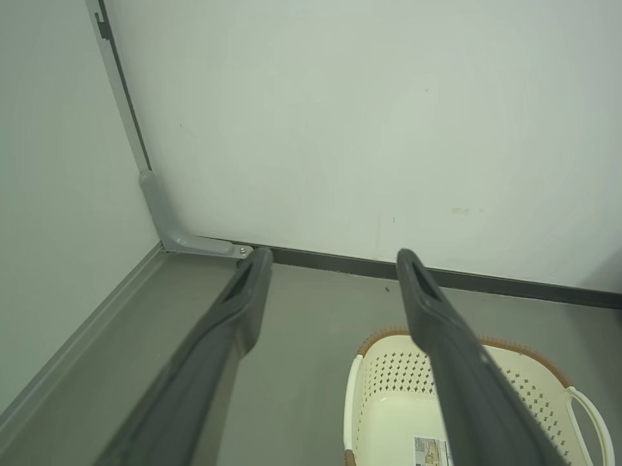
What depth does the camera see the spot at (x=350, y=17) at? It's about 47 centimetres away.
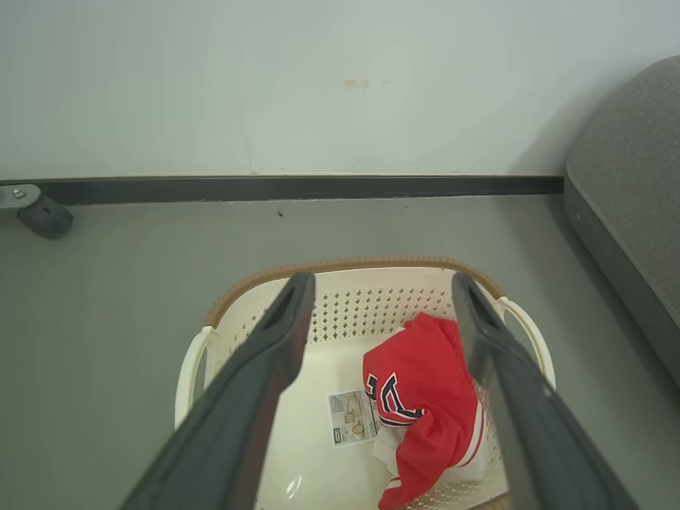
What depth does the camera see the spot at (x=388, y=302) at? It's about 41 centimetres away.
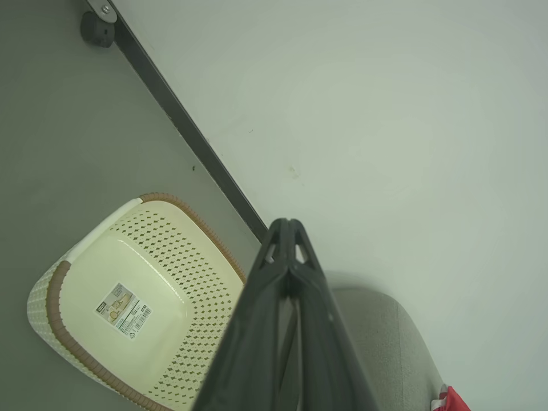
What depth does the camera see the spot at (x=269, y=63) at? It's about 53 centimetres away.
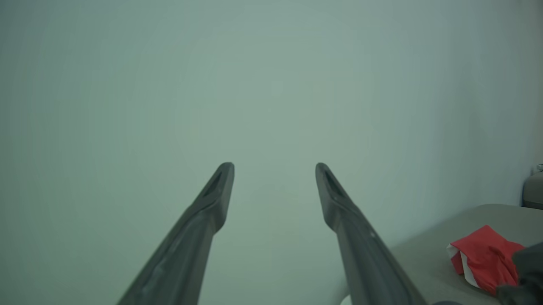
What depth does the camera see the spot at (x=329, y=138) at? It's about 58 centimetres away.
